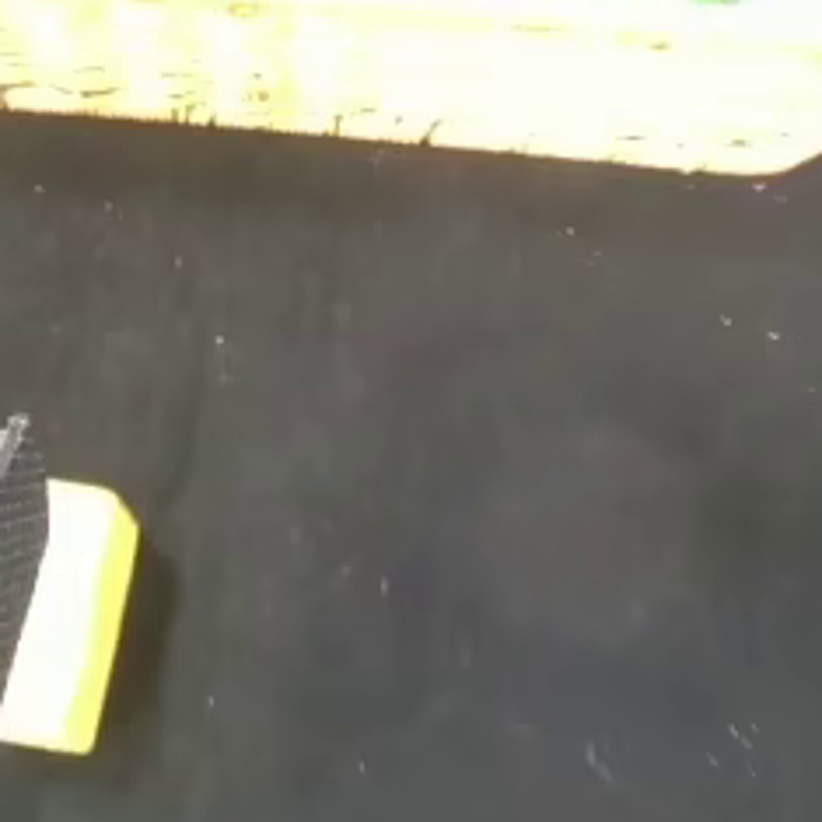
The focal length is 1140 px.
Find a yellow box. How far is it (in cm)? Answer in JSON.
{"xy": [64, 613], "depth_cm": 29.2}
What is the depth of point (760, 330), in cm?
34.7
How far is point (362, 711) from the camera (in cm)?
31.7
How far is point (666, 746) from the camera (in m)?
0.314
